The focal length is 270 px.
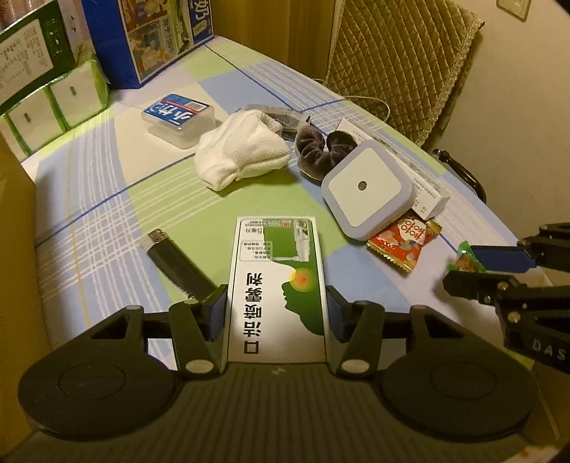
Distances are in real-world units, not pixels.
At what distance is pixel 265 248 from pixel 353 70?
0.78 meters

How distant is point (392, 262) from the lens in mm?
199

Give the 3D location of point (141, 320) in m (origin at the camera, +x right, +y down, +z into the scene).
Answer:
(-0.048, 0.033, 0.080)

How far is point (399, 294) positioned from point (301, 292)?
91 mm

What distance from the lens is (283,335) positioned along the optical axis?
0.408 ft

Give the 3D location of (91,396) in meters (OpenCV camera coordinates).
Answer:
(-0.043, 0.039, 0.040)

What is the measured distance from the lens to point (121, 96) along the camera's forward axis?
1.190 feet

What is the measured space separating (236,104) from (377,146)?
21.6 centimetres

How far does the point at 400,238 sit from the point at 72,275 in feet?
0.94

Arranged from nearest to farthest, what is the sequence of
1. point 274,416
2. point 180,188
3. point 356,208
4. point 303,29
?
1. point 274,416
2. point 356,208
3. point 180,188
4. point 303,29

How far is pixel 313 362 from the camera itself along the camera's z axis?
11.5 centimetres

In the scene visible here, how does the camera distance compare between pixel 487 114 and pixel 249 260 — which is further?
pixel 487 114

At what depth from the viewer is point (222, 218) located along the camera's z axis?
224 millimetres

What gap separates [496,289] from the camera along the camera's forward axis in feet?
0.36

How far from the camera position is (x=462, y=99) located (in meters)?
0.55

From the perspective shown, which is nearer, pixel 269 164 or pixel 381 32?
pixel 269 164

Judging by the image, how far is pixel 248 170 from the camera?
0.735ft

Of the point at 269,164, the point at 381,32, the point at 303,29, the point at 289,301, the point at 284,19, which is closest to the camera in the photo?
the point at 289,301

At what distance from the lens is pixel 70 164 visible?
10.65 inches

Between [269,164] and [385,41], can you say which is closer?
[269,164]

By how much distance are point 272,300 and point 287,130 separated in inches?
7.73

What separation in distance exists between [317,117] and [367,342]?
29.7cm

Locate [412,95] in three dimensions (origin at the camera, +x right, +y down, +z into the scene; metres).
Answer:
(0.367, -0.355, 0.597)
